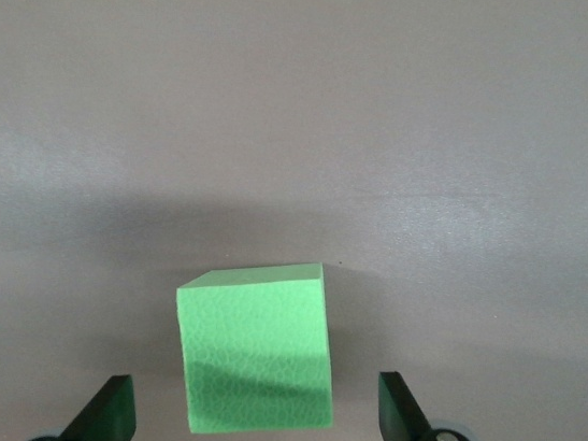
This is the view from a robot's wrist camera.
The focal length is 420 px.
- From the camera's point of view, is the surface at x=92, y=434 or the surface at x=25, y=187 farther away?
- The surface at x=25, y=187.
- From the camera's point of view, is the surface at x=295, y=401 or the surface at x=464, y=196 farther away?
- The surface at x=464, y=196.
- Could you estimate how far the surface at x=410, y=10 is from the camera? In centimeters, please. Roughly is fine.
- About 22 cm.
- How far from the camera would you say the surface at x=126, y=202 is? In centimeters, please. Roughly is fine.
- About 22 cm.
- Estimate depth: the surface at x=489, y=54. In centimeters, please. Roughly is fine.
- About 22 cm.
